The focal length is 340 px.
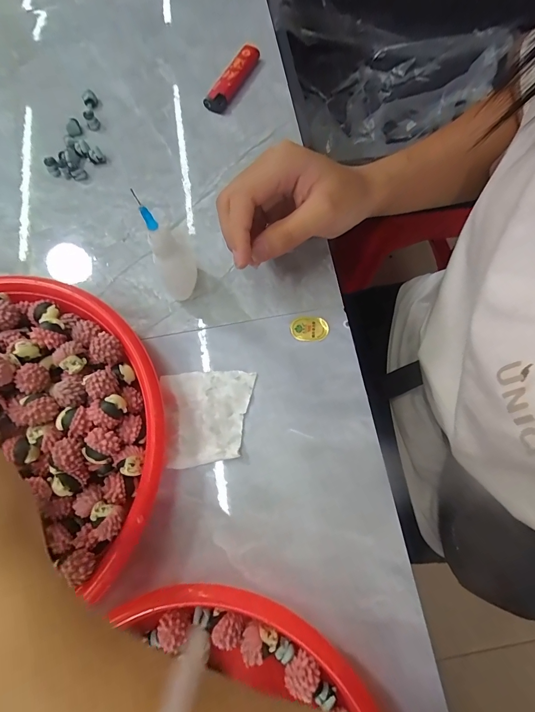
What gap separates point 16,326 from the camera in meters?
0.241

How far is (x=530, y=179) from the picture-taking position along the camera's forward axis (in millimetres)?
204

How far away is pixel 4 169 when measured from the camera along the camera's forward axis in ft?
1.040

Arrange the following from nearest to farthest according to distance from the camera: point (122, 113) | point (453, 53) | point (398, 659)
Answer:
point (398, 659) → point (122, 113) → point (453, 53)

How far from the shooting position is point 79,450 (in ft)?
0.681

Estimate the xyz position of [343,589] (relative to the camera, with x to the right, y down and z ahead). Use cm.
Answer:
(4.7, 14.5, 21.2)

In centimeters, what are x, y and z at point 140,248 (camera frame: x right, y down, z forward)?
(-10.4, -8.9, 28.2)

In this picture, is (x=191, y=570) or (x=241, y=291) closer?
(x=191, y=570)

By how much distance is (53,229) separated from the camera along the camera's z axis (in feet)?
0.935

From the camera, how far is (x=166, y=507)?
0.230m

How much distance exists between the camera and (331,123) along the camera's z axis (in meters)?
0.578

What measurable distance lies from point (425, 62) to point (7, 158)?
71.5 cm

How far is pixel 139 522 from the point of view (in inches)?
7.90

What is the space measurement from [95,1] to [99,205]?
283 mm

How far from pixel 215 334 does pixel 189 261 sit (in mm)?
66

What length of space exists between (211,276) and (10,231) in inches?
7.07

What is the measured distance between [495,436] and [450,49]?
0.760 m

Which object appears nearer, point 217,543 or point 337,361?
point 217,543

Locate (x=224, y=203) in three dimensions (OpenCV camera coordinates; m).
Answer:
(-0.029, -0.101, 0.227)

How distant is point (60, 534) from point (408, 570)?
215 mm

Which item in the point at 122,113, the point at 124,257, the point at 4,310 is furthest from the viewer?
the point at 122,113

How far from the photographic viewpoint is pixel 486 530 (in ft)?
1.037

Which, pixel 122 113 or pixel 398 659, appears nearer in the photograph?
pixel 398 659
